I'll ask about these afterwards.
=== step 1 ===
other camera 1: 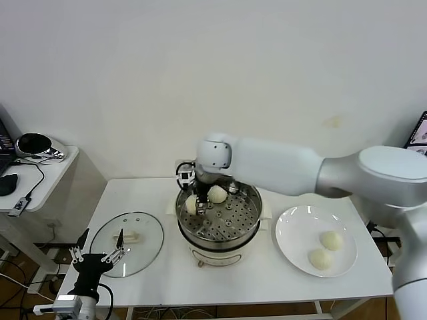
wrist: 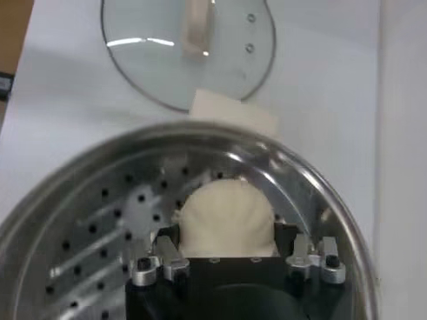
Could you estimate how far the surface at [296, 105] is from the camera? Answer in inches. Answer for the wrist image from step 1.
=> 19.4 in
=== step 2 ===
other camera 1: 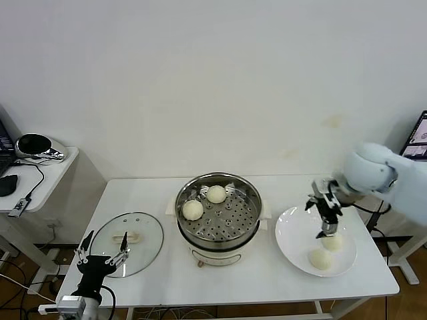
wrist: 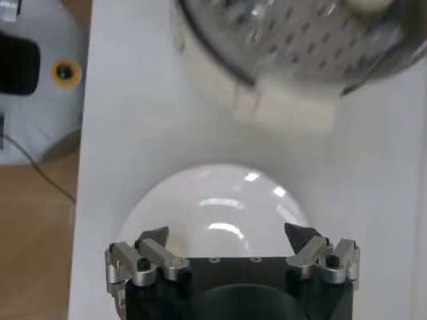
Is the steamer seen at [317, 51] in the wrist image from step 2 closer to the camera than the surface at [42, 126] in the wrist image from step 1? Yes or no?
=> yes
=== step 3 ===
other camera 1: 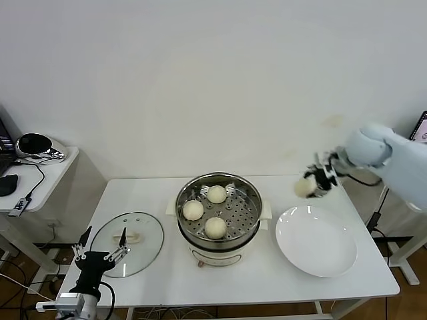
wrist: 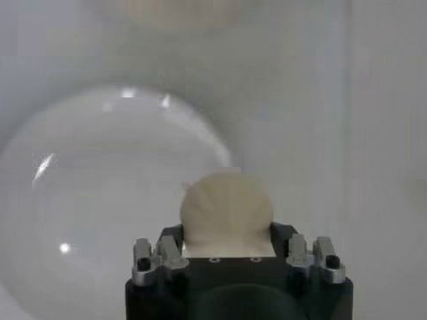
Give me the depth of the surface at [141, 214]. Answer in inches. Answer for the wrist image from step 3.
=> 15.7 in
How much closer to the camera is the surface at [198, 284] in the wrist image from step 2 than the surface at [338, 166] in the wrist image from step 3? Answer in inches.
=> 14.1 in
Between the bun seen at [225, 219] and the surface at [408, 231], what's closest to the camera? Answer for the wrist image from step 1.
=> the bun seen at [225, 219]
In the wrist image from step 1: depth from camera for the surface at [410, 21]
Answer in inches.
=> 20.5 in
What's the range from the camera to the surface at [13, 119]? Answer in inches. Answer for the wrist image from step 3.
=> 13.9 in
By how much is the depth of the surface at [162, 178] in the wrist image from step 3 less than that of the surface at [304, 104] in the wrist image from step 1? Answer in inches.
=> 3.5 in
